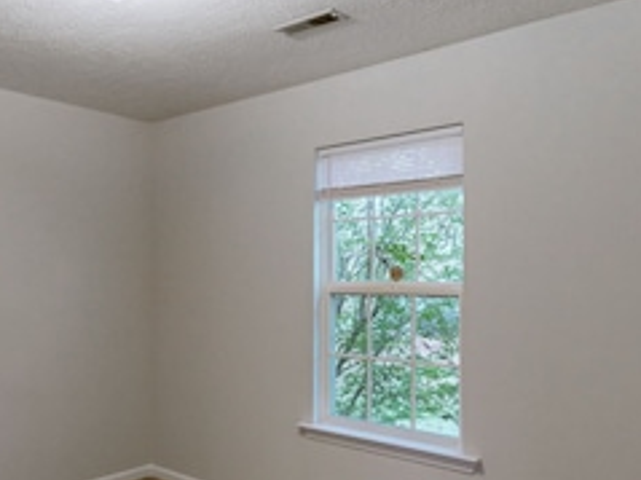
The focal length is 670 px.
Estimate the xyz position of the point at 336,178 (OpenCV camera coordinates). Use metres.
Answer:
(0.04, -0.30, 3.44)

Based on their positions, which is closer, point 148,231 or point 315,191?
point 315,191

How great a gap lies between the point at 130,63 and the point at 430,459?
7.30ft

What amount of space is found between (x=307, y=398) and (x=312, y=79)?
1.61m

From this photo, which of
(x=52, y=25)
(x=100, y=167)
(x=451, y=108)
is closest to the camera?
(x=52, y=25)

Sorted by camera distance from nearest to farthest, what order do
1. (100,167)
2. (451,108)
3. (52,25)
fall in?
(52,25), (451,108), (100,167)

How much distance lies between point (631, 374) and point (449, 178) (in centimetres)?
103

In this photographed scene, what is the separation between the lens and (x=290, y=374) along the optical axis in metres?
3.48

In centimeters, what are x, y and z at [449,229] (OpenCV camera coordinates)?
(52, -4, 313)

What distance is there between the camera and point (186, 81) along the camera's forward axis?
11.0ft

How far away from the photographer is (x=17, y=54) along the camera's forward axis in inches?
111

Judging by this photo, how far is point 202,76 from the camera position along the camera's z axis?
3286mm

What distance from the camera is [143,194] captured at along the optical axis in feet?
13.4

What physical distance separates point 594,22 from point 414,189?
92cm

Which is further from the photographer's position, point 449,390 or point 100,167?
point 100,167

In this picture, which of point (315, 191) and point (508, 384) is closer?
point (508, 384)

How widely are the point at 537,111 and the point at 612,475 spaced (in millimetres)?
1377

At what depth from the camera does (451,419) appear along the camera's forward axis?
3068 millimetres

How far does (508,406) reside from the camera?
283 centimetres

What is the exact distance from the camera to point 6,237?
325 centimetres

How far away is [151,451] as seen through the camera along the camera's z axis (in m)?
3.99

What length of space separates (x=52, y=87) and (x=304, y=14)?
149cm

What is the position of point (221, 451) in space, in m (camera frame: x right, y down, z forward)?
(-0.59, 1.21, 3.69)
